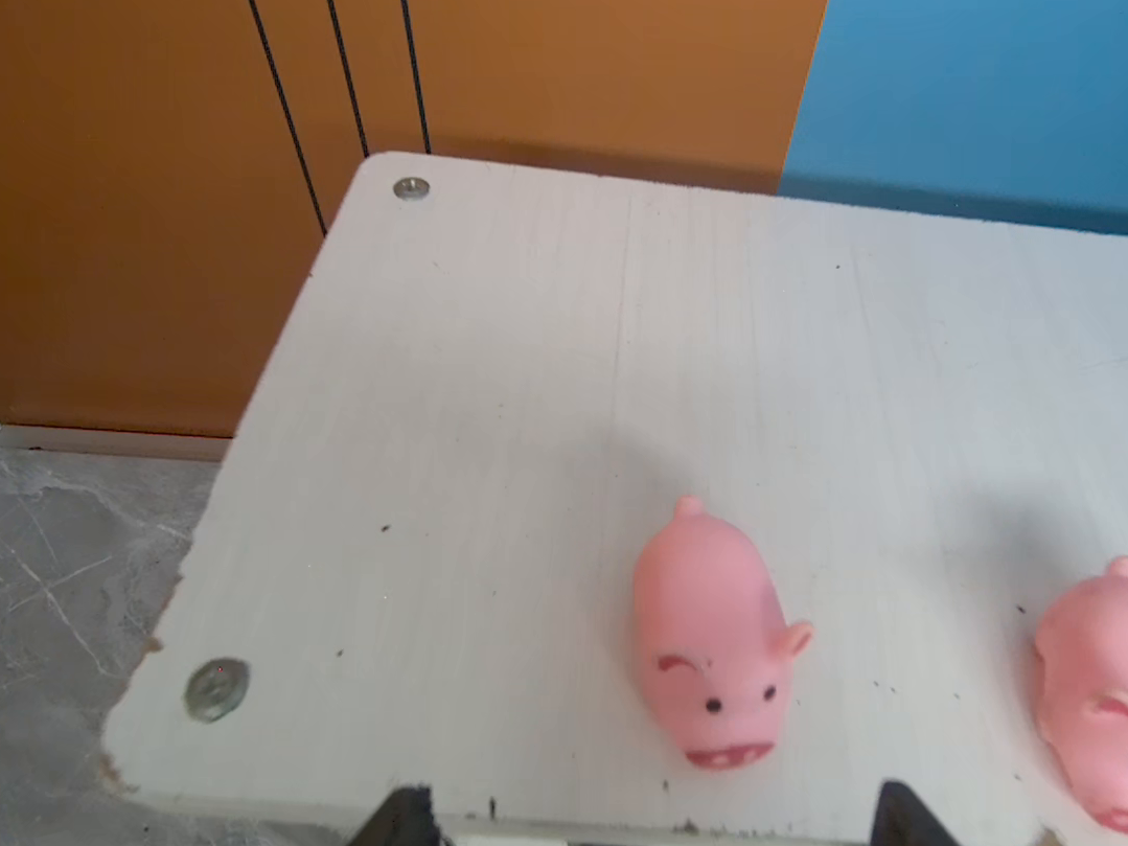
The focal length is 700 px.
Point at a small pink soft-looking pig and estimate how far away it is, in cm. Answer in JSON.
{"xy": [714, 638], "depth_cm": 13.5}
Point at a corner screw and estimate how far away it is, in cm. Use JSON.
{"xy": [220, 682], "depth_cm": 14.6}
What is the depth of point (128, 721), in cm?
14.0
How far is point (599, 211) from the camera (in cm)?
24.5
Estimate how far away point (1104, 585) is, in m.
0.154
